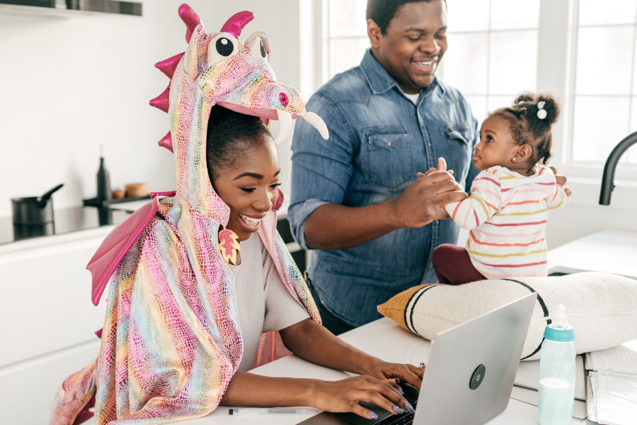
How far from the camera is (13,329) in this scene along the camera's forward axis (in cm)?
237

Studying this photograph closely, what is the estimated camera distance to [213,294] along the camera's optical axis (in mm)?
1134

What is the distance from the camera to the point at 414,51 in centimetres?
173

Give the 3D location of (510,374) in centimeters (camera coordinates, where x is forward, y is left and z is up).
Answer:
(108, -31, -26)

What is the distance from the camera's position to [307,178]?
171 centimetres

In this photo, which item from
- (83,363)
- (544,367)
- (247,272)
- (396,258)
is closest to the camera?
(544,367)

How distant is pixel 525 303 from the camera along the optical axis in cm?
103

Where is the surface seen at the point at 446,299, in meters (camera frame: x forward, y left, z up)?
(1.34, -0.25, -0.17)

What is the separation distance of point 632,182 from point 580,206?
0.22 meters

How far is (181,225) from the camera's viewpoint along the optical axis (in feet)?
3.77

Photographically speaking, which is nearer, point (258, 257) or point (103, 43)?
point (258, 257)

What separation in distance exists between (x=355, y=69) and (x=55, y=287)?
4.55 feet

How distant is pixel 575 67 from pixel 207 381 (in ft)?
7.16

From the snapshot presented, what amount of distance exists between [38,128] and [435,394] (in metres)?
2.53

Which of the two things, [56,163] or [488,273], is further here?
[56,163]

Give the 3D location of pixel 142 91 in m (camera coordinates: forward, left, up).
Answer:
(3.36, 0.85, 0.59)

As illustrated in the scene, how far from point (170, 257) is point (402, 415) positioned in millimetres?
453

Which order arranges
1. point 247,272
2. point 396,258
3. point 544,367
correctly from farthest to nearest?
point 396,258, point 247,272, point 544,367

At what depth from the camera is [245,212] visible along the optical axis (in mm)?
1177

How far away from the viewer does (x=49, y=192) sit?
257 centimetres

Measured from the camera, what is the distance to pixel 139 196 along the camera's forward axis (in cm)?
325

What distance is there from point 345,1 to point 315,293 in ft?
6.10

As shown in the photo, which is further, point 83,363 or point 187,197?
point 83,363
